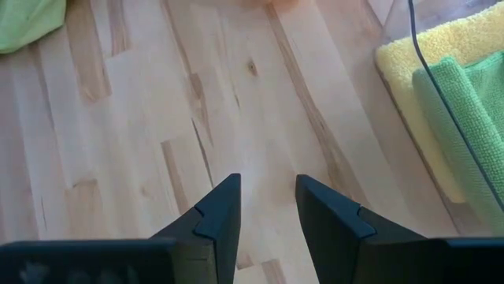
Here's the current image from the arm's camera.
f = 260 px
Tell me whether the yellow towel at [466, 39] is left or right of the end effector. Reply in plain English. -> Aligning the TCP with the yellow towel at [466, 39] requires a shift to the right.
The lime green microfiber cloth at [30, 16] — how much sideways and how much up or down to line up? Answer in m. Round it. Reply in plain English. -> The planar move that aligns the end effector with the lime green microfiber cloth at [30, 16] is 0.29 meters left and 0.09 meters up.
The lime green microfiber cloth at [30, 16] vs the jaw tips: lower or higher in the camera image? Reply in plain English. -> In the camera image, the lime green microfiber cloth at [30, 16] appears higher than the jaw tips.
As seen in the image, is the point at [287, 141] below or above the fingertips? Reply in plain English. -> In the image, the point at [287, 141] is above the fingertips.
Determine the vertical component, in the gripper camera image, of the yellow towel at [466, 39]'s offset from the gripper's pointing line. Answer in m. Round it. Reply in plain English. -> From the hand camera's perspective, the yellow towel at [466, 39] is offset from the gripper centerline by 0.06 meters up.
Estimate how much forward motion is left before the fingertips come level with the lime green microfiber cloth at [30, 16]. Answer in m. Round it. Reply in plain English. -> The forward offset of the lime green microfiber cloth at [30, 16] from the gripper's fingertips along the gripper's pointing direction is 0.26 meters.
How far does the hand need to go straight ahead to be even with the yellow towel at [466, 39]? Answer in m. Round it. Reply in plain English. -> To be level with the yellow towel at [466, 39], the gripper must still advance 0.15 meters.
